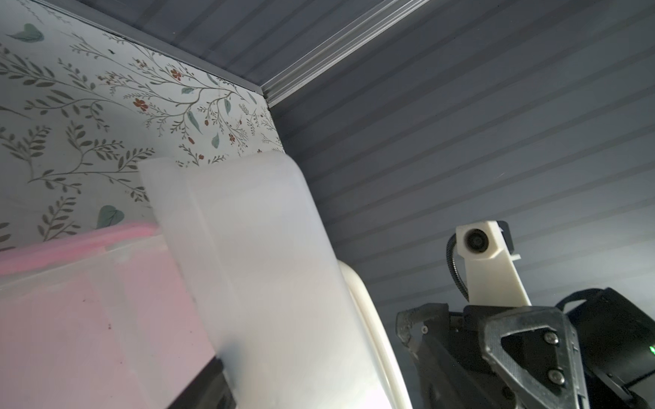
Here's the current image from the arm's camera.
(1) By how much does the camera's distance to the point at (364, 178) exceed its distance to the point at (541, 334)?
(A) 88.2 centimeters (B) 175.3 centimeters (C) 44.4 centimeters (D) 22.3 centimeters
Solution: C
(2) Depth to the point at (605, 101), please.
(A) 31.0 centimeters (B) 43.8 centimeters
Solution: B
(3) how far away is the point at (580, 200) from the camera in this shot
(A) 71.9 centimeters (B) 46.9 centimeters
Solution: B
